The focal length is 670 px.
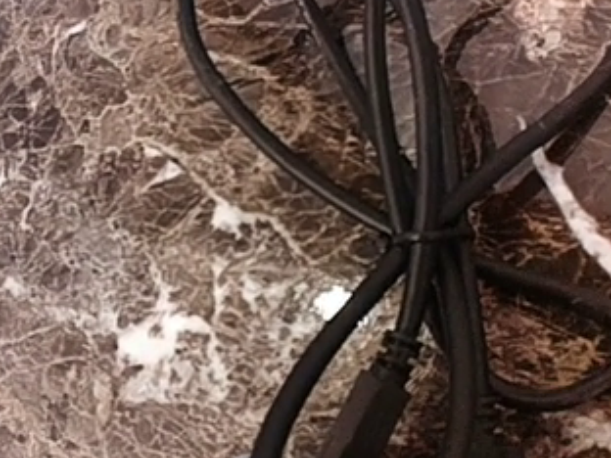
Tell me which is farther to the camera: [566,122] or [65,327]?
[65,327]

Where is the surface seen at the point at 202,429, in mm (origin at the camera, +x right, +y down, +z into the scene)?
(-22, 44, 142)

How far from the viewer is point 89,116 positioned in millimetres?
184

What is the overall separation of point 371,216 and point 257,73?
0.053 m

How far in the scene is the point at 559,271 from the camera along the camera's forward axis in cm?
11.8

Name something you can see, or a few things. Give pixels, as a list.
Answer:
- coiled black cable (418, 108)

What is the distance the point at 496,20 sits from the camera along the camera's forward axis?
5.36 inches

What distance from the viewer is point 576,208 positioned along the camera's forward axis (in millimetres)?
120

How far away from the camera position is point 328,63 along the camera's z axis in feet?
0.488

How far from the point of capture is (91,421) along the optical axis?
6.12 inches

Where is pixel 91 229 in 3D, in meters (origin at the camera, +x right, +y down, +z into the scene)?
(-0.057, 0.001, 0.172)

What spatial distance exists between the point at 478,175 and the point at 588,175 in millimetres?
23

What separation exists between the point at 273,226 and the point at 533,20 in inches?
2.83

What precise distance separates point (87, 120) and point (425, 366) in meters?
0.118

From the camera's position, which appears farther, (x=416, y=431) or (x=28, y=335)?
(x=28, y=335)

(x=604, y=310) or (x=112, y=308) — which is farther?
(x=112, y=308)

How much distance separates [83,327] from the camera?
0.539 feet

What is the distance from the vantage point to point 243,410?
5.48 inches
